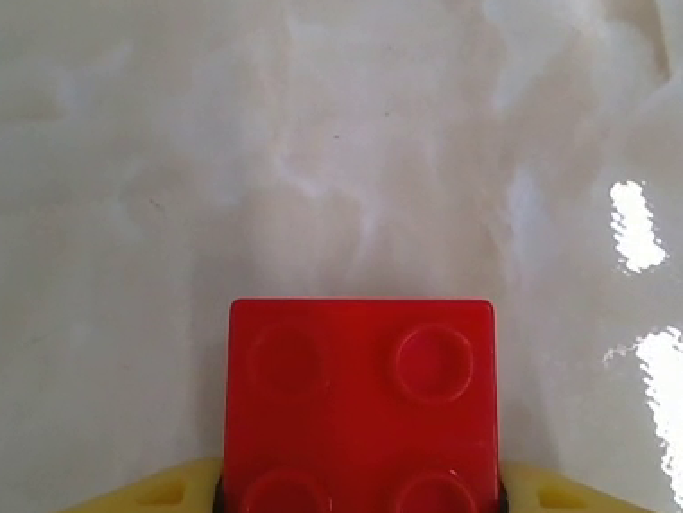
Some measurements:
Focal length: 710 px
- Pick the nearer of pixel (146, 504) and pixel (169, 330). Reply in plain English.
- Pixel (146, 504) is closer.
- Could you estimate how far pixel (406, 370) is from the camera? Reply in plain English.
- Around 8.3 cm.
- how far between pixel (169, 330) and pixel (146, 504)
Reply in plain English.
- About 3.0 cm.
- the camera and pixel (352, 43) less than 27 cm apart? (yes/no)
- Yes.
